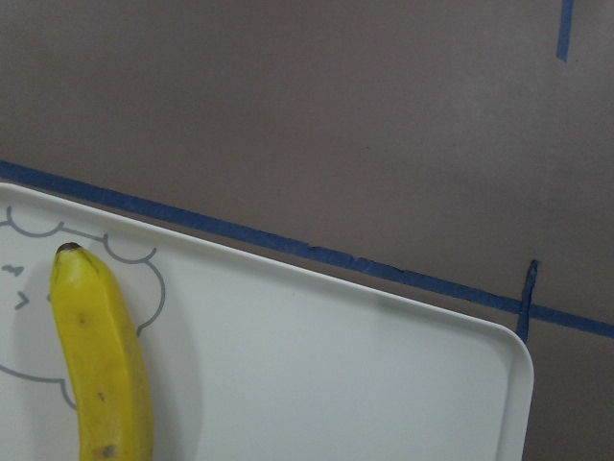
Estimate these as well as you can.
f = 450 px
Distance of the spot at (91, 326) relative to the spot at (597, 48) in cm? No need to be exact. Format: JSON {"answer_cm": 43}
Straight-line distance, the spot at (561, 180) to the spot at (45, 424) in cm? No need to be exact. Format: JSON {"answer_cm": 38}
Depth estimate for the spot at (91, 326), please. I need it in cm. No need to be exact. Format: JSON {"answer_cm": 22}
